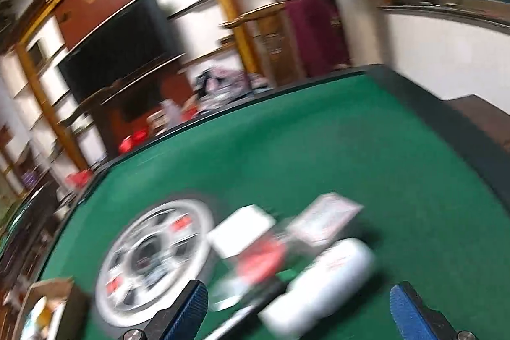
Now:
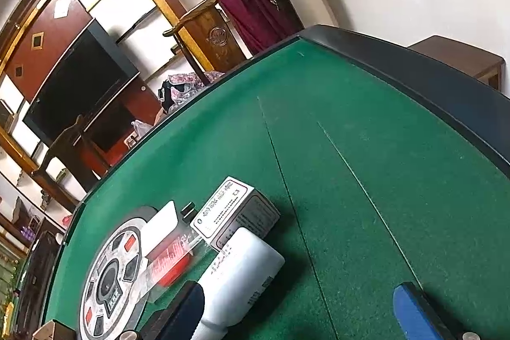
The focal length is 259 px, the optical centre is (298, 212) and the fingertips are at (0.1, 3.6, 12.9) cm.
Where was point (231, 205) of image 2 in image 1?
[337, 217]
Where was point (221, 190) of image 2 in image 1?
[322, 202]
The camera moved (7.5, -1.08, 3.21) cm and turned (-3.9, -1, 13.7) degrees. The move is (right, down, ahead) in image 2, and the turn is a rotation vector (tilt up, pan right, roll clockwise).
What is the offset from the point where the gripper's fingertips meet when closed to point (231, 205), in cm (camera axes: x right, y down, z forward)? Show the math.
Same point in image 1: (337, 217)
Lens distortion: small
With the camera's turn undone = (337, 217) rotated by (3.9, 1, -13.7) degrees = (340, 190)
Parallax in x = 340 - 231 = 109 px
Pixels from centre = 340 - 298 = 42 px
Depth = (focal length * move right - pixels from centre * move ahead) / parallax = (259 * 7.5 - 42 * 3.21) / 109 = (1942.5 - 134.82) / 109 = 1807.68 / 109 = 16.6 cm
Right of the camera = (x - centre x) * depth / focal length = (231 - 298) * 16.6 / 259 = -4.3 cm
Down from the camera = (y - centre y) * depth / focal length = (205 - 212) * 16.6 / 259 = -0.4 cm
From the fingertips = (right, down, depth) - fingertips = (-4.3, -0.4, 16.6) - (0.1, 3.6, 12.9) = (-4.4, -4.0, 3.7) cm
Would closing now pinch that exact spot? no
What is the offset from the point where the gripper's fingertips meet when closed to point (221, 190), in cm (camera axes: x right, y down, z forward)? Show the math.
Same point in image 1: (322, 202)
Lens distortion: small
With the camera's turn undone = (322, 202) rotated by (3.9, 1, -13.7) degrees = (321, 178)
Parallax in x = 321 - 221 = 100 px
Pixels from centre = 321 - 298 = 23 px
Depth = (focal length * move right - pixels from centre * move ahead) / parallax = (259 * 7.5 - 23 * 3.21) / 100 = (1942.5 - 73.83) / 100 = 1868.67 / 100 = 18.7 cm
Right of the camera ≈ -5.8 cm
Down from the camera ≈ -1.6 cm
From the fingertips = (right, down, depth) - fingertips = (-5.8, -1.6, 18.7) - (0.1, 3.6, 12.9) = (-5.9, -5.2, 5.8) cm
Would closing now pinch that exact spot? no
